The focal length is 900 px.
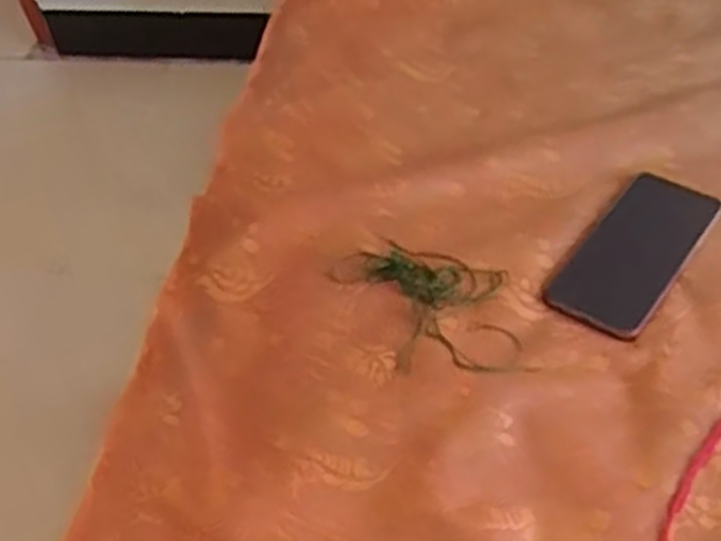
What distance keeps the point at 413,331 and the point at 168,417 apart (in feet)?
0.612

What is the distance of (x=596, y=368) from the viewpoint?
24.95 inches

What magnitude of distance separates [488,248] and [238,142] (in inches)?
10.59

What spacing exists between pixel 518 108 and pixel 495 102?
0.022 m

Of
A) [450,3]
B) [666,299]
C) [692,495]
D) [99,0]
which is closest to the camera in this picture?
[692,495]

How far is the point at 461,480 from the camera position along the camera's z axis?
22.82 inches

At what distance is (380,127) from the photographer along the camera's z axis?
80.6cm

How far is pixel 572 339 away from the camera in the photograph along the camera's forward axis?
0.650m

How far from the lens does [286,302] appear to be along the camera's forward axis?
0.708 m

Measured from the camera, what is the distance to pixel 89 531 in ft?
1.988

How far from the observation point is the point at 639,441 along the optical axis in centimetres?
59.2

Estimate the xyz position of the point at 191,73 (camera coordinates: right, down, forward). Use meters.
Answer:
(-0.353, -0.413, 1.899)

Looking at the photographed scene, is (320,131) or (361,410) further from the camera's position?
(320,131)

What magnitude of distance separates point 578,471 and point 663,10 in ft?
1.702

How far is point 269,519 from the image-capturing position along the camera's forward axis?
579 millimetres

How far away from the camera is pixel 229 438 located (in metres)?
0.629

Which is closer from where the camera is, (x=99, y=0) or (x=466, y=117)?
(x=466, y=117)

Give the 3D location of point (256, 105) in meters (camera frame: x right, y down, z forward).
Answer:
(-0.099, -0.156, 0.856)

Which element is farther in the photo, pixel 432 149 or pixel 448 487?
pixel 432 149

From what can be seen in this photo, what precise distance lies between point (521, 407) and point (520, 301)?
95 millimetres

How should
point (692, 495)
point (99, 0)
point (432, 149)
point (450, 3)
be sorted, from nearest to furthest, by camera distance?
point (692, 495) → point (432, 149) → point (450, 3) → point (99, 0)

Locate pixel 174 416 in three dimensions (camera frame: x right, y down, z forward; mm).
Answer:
(-133, 104, 648)

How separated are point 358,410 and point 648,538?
0.670ft
